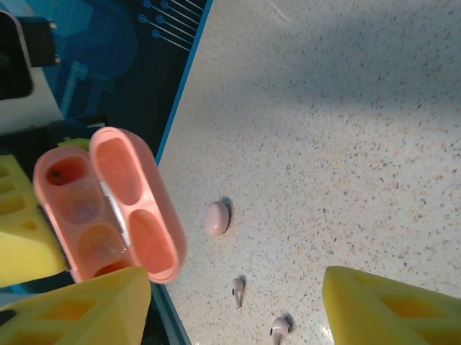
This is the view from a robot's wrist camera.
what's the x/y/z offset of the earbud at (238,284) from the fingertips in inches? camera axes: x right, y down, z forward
(0.3, 3.8, 9.6)
